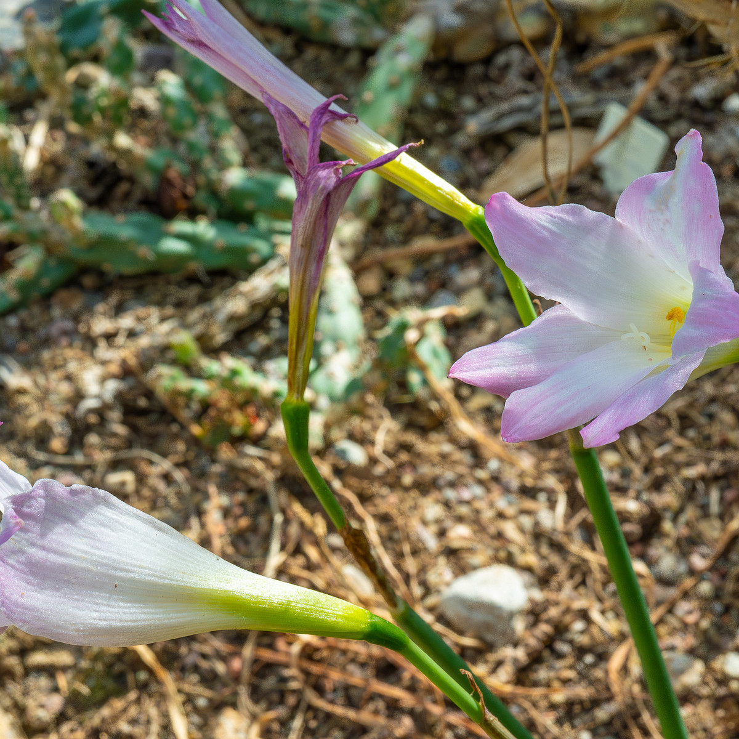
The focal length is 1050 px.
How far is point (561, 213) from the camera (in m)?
0.221
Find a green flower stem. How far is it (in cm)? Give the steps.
Pixel: (305, 459)
Endpoints: (284, 400), (339, 529)
Size in the image = sqrt((339 - 284)**2 + (529 - 400)**2) = 140 px
Actual size ~ 3.1 cm
Distance = focal length * actual size / size in the image = 1050 * 3.1 / 140 = 23.2 cm
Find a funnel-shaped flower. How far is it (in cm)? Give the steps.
Pixel: (311, 221)
Endpoints: (300, 398), (324, 101)
Size in the image = sqrt((324 - 300)**2 + (398 - 101)**2) = 298 px
Actual size ~ 6.5 cm
Distance = focal length * actual size / size in the image = 1050 * 6.5 / 298 = 22.9 cm
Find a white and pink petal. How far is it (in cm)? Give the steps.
Pixel: (584, 262)
Endpoints: (484, 212), (688, 299)
Size in the image = sqrt((688 - 484)**2 + (299 - 212)**2) = 222 px
Actual size ~ 4.8 cm
Distance = focal length * actual size / size in the image = 1050 * 4.8 / 222 = 22.7 cm
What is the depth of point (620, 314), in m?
0.229
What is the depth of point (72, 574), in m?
0.208
